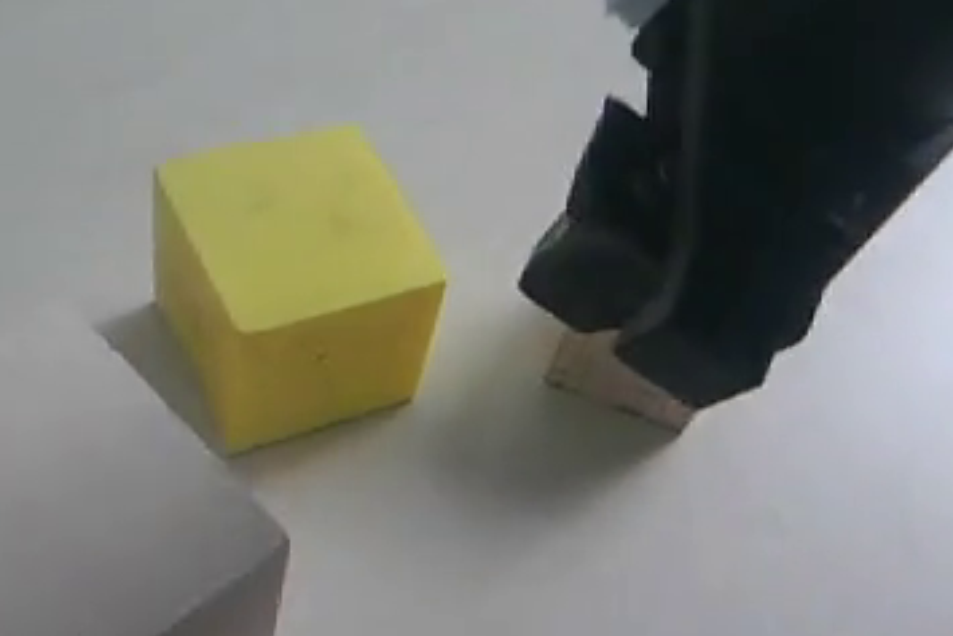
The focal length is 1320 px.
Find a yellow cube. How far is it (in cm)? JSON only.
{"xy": [293, 275], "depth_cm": 34.5}
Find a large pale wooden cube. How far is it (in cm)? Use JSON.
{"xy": [20, 567], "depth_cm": 26.7}
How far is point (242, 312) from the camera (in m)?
0.336
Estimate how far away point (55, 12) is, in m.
0.451
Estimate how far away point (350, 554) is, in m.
0.377
